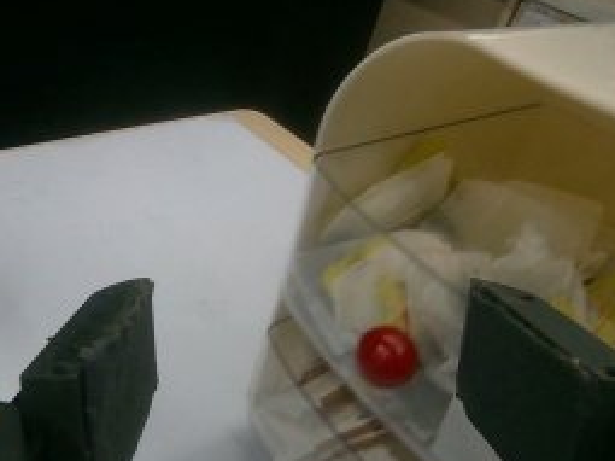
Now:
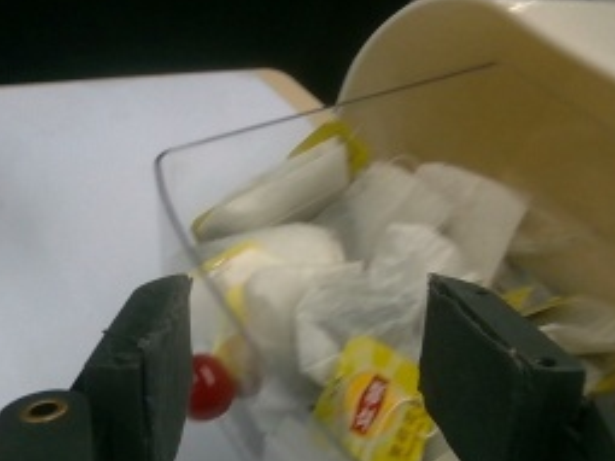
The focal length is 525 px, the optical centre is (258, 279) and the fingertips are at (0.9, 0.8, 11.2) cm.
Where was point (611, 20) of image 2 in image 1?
[590, 45]
